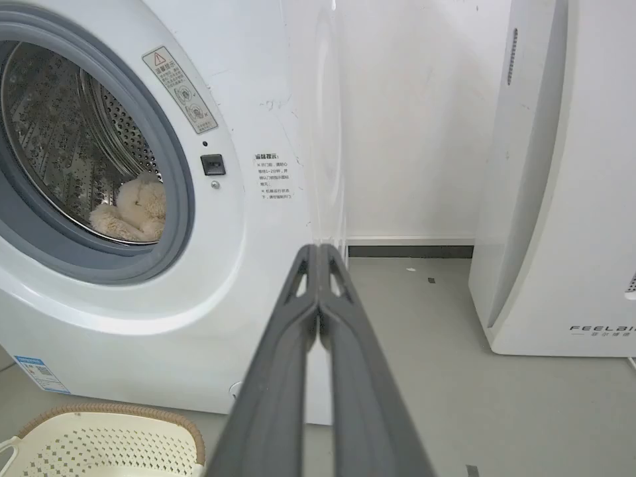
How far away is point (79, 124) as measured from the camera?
0.575 meters

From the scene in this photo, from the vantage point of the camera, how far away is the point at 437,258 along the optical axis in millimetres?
944

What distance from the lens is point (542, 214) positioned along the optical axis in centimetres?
47.0

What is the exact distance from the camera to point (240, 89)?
10.82 inches

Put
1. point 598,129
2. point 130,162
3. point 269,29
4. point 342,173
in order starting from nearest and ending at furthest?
point 269,29 → point 598,129 → point 130,162 → point 342,173

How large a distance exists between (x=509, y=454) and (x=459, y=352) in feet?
0.653

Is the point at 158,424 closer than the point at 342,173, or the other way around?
the point at 158,424

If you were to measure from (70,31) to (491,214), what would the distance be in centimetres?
66.5

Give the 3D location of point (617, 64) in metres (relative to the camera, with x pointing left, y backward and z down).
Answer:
(-0.334, -0.351, -0.194)

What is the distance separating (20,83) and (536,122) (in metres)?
0.731

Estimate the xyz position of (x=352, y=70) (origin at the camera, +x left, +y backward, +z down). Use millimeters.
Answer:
(-75, -717, -373)

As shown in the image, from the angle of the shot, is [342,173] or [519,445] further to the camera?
[342,173]

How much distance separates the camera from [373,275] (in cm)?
91.6

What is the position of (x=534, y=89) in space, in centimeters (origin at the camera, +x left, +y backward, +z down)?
(-28.9, -42.9, -19.9)

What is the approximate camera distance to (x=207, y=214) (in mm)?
373

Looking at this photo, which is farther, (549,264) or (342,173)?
(342,173)

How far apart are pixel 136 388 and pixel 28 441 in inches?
6.31

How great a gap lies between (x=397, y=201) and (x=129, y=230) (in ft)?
2.068

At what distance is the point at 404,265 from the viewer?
3.073 feet

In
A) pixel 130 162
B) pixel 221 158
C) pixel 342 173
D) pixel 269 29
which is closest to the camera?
pixel 269 29

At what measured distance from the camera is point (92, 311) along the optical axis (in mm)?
499

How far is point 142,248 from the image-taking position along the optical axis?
0.511 m

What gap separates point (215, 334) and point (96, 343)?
224mm
